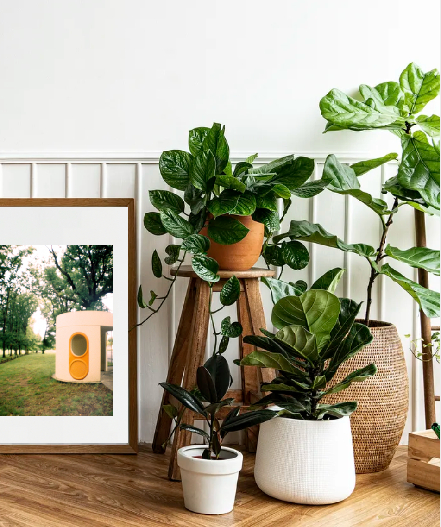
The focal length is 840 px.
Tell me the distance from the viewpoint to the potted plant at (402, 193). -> Estimated at 2.24 m.
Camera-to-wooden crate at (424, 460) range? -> I'd estimate 2.10 m.
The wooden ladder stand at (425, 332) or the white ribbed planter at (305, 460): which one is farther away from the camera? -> The wooden ladder stand is more distant.
